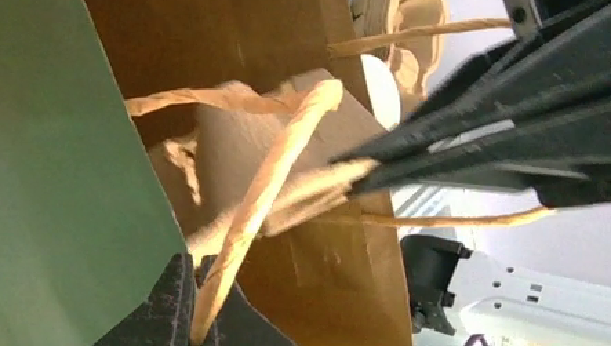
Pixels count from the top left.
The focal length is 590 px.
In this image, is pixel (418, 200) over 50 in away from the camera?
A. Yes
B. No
B.
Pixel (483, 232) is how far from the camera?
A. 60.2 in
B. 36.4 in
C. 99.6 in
B.
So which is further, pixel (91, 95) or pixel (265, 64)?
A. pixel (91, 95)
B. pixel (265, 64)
B.
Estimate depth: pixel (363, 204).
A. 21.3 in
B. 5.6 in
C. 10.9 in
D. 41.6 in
C.
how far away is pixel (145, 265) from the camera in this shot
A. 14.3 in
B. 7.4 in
B.
